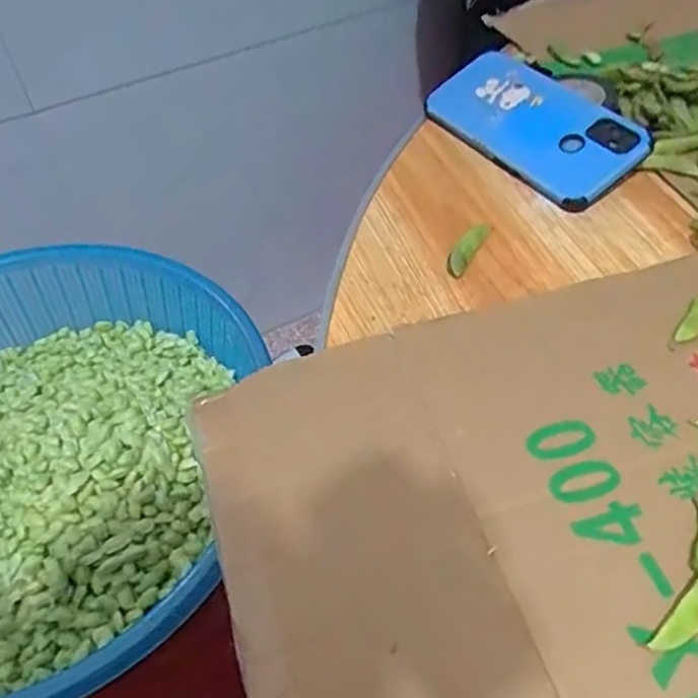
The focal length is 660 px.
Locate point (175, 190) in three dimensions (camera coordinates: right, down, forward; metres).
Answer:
(-0.315, -0.287, 1.199)

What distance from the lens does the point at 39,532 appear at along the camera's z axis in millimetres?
462

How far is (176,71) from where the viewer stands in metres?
0.894

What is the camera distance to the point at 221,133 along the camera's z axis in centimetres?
109.3

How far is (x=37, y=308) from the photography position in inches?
25.34

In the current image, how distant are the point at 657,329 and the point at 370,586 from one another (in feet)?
0.700

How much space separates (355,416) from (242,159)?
0.943m

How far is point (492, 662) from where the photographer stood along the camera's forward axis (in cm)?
26.9

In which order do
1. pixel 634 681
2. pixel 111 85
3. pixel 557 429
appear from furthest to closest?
pixel 111 85, pixel 557 429, pixel 634 681

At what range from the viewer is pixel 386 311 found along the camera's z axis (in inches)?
15.56

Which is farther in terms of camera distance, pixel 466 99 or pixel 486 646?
pixel 466 99

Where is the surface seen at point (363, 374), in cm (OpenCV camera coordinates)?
(0.8, 1.4, 34.8)

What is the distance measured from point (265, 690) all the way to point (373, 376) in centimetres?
15.5

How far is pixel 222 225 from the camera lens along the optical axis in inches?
53.76

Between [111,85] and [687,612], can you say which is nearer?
[687,612]

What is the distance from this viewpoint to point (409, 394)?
1.132 feet

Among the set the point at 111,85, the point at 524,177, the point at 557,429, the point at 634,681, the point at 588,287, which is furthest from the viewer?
the point at 111,85

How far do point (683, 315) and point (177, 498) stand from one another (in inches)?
14.02

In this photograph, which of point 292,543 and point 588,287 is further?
point 588,287

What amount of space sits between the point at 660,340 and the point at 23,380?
0.539 metres

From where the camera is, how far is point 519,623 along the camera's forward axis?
277 mm

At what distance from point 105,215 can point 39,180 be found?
0.166 m

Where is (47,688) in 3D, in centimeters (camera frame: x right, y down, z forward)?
(-17.8, 20.1, 39.2)
